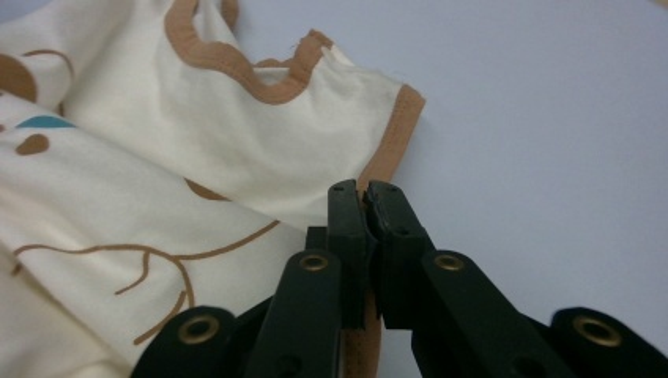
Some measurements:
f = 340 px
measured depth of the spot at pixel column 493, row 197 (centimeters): 15.5
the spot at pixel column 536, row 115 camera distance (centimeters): 18.2
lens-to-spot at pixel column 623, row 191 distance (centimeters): 16.9
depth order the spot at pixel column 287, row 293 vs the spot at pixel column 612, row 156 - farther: spot at pixel column 612, row 156
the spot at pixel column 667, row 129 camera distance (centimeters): 19.4
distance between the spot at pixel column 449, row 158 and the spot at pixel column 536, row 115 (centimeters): 6.3
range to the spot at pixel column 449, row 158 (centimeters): 16.1
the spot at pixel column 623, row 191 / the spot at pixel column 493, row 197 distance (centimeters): 7.3
